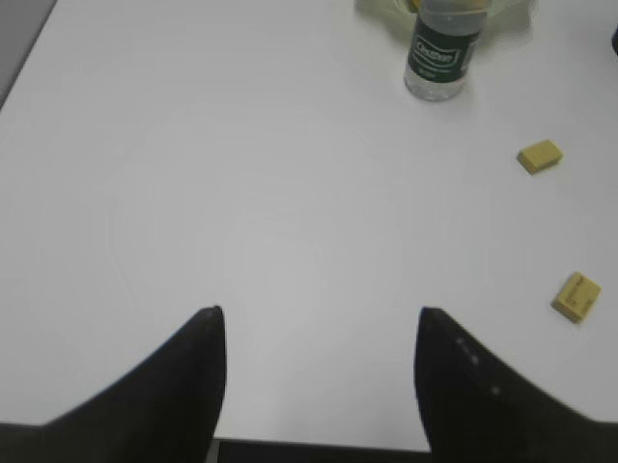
Own-frame vertical end effector shift toward the bottle located at (449, 24) = up
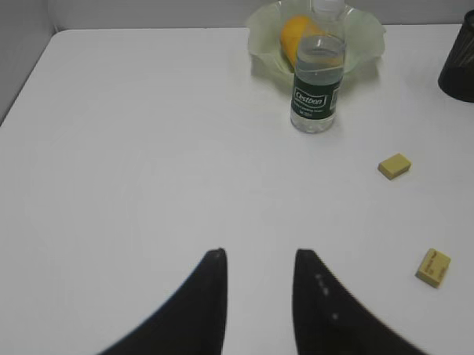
Own-frame vertical end effector shift toward the bottle = up
